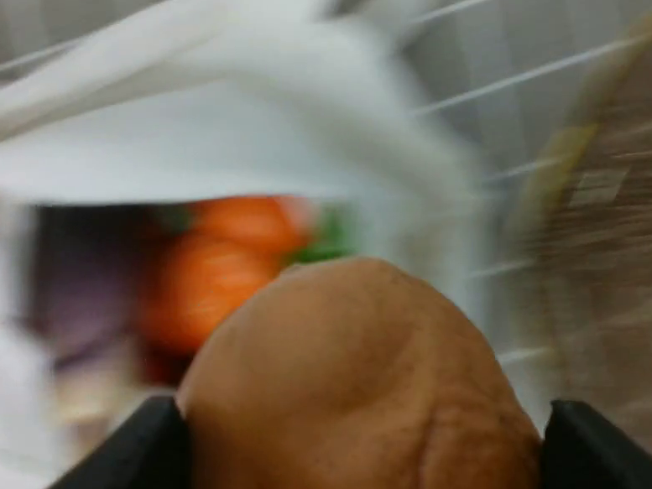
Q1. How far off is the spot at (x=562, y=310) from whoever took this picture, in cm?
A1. 31 centimetres

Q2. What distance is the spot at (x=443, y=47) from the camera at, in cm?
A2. 33 centimetres

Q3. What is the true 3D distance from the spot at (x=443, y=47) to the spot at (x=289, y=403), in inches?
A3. 10 inches

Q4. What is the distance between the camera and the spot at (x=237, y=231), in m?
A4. 0.25 metres

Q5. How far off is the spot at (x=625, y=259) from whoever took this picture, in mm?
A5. 311 millimetres

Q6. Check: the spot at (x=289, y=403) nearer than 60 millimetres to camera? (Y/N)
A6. N

